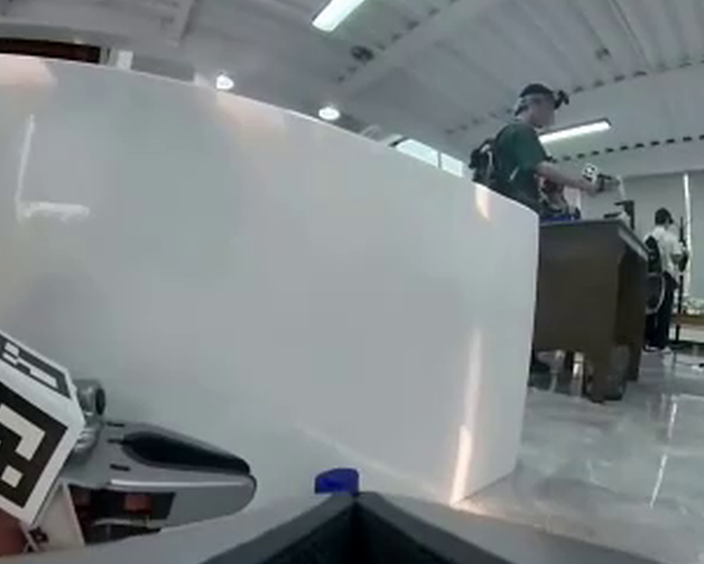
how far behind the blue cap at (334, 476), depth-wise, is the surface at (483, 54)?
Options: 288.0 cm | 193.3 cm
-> 288.0 cm
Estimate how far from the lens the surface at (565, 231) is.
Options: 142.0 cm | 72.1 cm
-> 142.0 cm
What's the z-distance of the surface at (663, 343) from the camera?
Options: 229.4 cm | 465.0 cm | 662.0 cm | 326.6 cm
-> 326.6 cm
